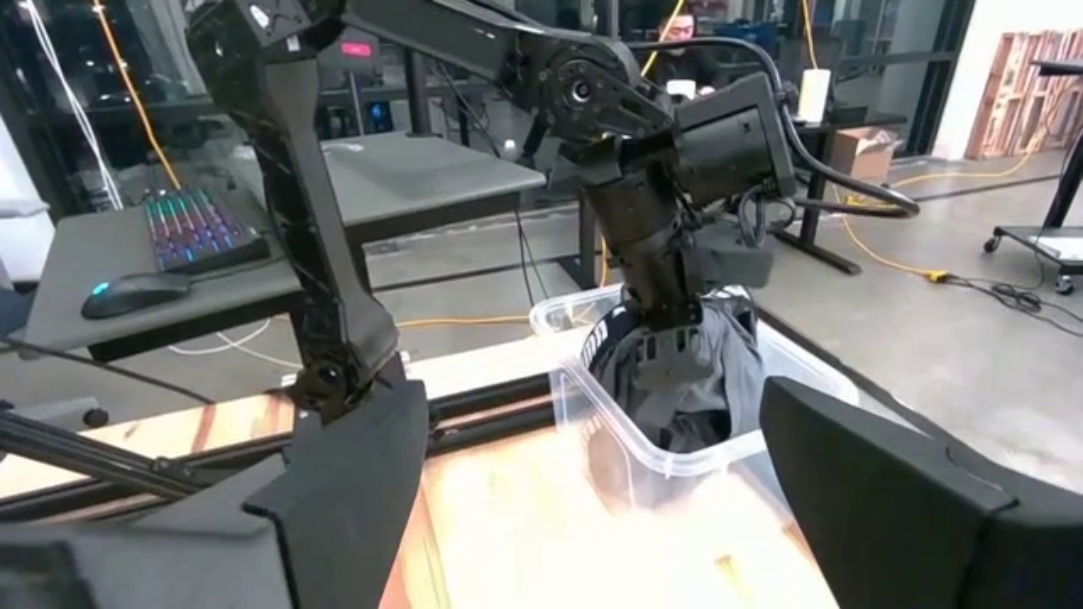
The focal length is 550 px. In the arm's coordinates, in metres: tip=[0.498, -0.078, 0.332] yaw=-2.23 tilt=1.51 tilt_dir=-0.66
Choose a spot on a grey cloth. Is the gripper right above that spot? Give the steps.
Grey cloth: at (733, 381)
Going straight down, the gripper lands: below the picture
Gap right in the picture ≈ 0.123 m
Gap up in the picture ≈ 0.281 m
Picture right, in the arm's axes = (cos(yaw), sin(yaw)) = (cos(-2.23), sin(-2.23)) = (-0.612, -0.790)
Picture up, in the arm's axes = (-sin(yaw), cos(yaw)) = (0.790, -0.612)
Move = gap right × picture right + gap up × picture up = 0.123 × (-0.612, -0.790) + 0.281 × (0.790, -0.612) = (0.147, -0.269) m
New position = tip + move = (0.498, -0.078) + (0.147, -0.269) = (0.645, -0.347) m
Distance to move = √(0.147² + (-0.269)²) = 0.307 m
Lined up (within 0.02 m)? 0.307 ≥ 0.02, so no
